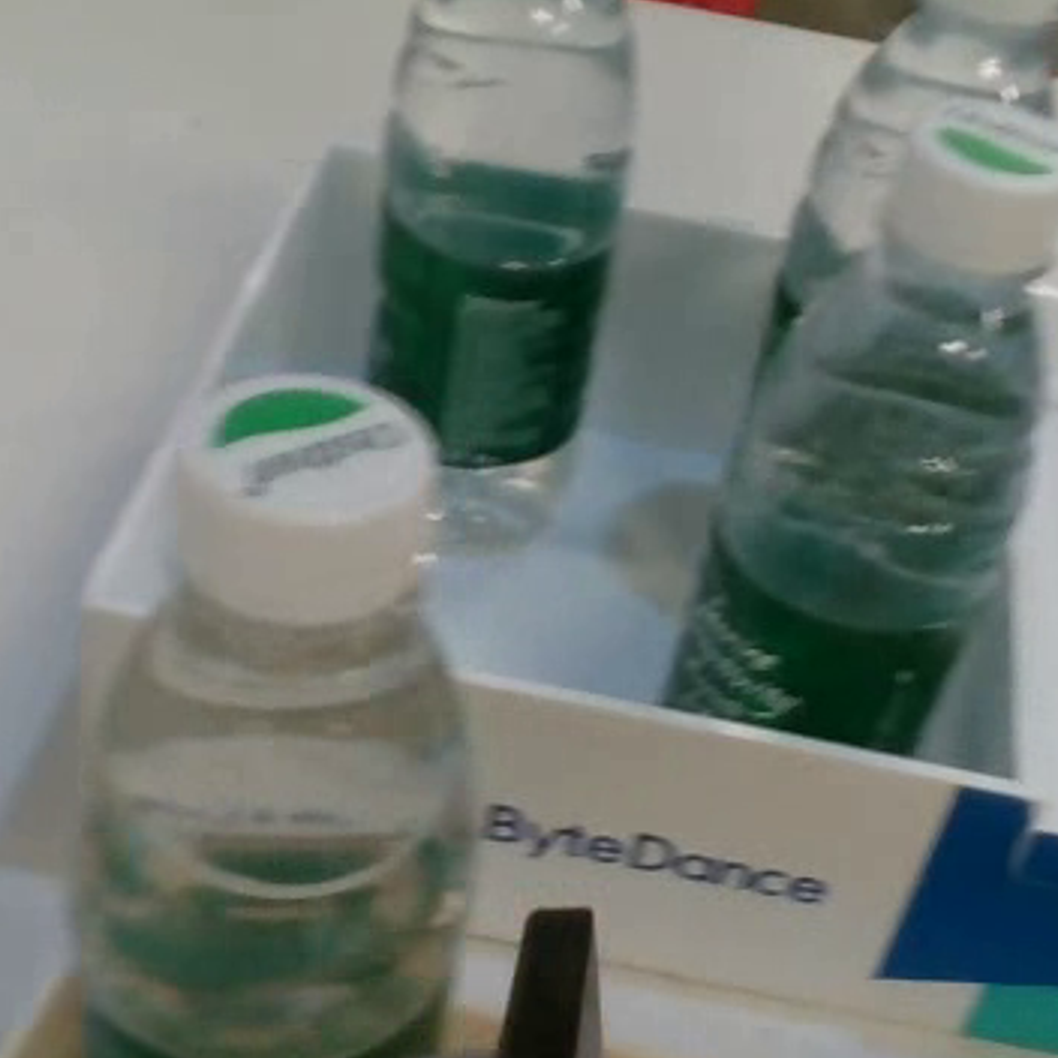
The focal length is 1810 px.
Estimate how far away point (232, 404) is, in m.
0.228
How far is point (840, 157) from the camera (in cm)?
42.5
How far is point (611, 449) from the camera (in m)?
0.550
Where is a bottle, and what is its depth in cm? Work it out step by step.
Pixel: (281, 791)
Edge pixels: (91, 799), (467, 799)
Size in the image = 467 - 91 = 376 px
Actual size ≈ 5.1 cm
Depth = focal length * actual size / size in the image = 1810 * 5.1 / 376 = 24.6 cm
